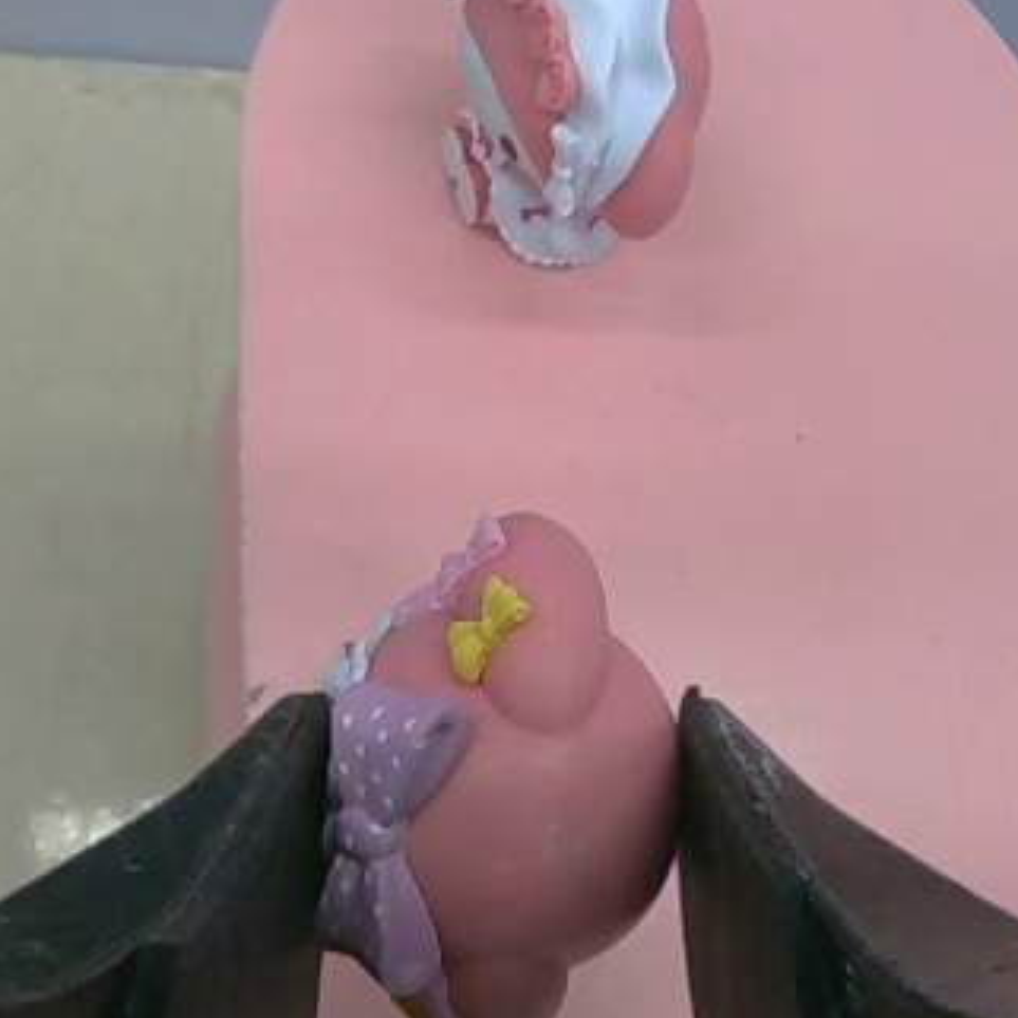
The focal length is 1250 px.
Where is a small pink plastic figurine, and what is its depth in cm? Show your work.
Pixel: (502, 737)
Edges: (331, 945), (637, 660)
Span in the image = √((637 − 331)² + (945 − 660)²) = 418 px
Physical span ≈ 4.5 cm
Distance from the camera = focal length × physical span / span in the image = 1250 × 4.5 / 418 = 13.5 cm
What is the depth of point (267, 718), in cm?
13.4
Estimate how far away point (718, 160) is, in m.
0.246
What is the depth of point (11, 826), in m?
0.512
